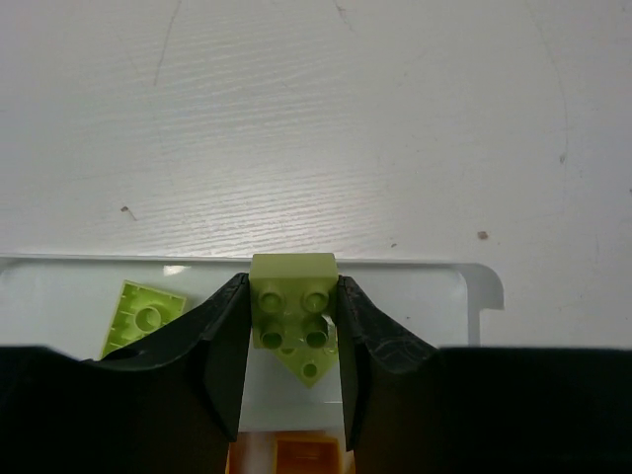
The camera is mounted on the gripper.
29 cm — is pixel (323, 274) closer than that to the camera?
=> yep
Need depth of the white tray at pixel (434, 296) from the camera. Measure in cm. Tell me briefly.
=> It's 22 cm away.
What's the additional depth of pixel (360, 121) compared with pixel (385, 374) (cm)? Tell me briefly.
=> Approximately 17 cm.
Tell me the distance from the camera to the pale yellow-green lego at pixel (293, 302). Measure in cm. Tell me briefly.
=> Close to 14 cm.
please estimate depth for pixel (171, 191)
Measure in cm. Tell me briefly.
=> Around 22 cm.
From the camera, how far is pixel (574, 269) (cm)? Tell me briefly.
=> I'd estimate 23 cm.
